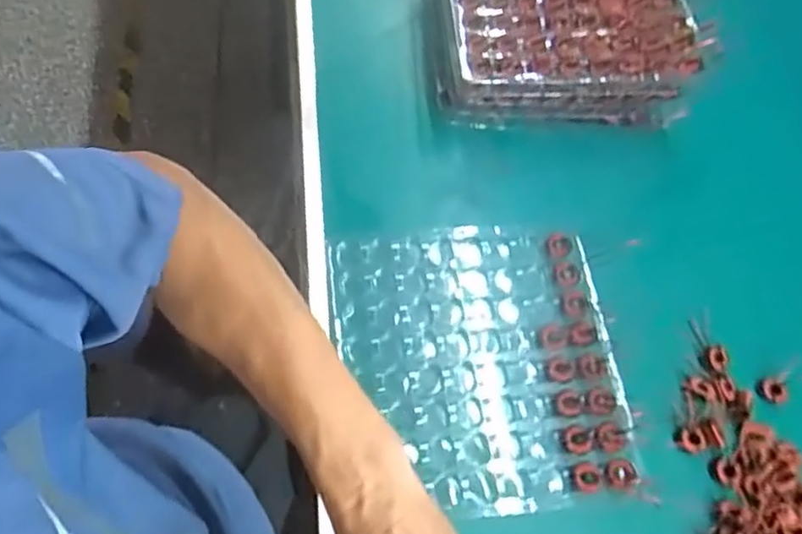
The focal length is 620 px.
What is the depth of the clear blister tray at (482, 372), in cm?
63.3
